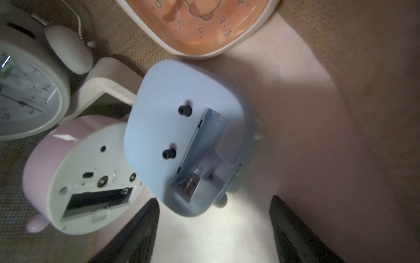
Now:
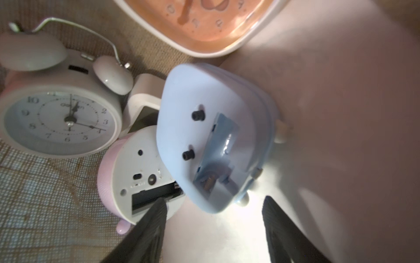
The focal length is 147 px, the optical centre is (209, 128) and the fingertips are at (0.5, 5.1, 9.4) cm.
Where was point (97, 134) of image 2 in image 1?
[26, 114]
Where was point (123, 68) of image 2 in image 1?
[84, 45]
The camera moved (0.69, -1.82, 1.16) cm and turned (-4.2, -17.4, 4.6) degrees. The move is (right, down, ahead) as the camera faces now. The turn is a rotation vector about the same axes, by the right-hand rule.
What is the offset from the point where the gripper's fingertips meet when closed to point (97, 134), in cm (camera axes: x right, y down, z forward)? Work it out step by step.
Same point in image 1: (26, 114)
Lens distortion: small, but non-square pixels can throw off triangulation
Depth ≈ 14.0 cm
Right of the camera = (x − centre x) × depth / focal length = (97 − 209) × 14.0 / 147 = -10.7 cm
Down from the camera = (y − centre y) × depth / focal length = (134 − 128) × 14.0 / 147 = 0.6 cm
From the fingertips = (right, down, depth) − fingertips = (-10.7, 0.6, 14.0) − (0.5, 5.1, 9.4) = (-11.2, -4.5, 4.6) cm
Between the fingers? no
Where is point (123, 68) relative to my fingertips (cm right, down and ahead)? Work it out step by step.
Same point in image 1: (84, 45)
Lens distortion: small, but non-square pixels can throw off triangulation
Depth ≈ 12.9 cm
Right of the camera ≈ -7.6 cm
Down from the camera ≈ -4.9 cm
From the fingertips = (right, down, depth) − fingertips = (-7.6, -4.9, 12.9) − (0.5, 5.1, 9.4) = (-8.1, -10.0, 3.5) cm
Between the fingers? no
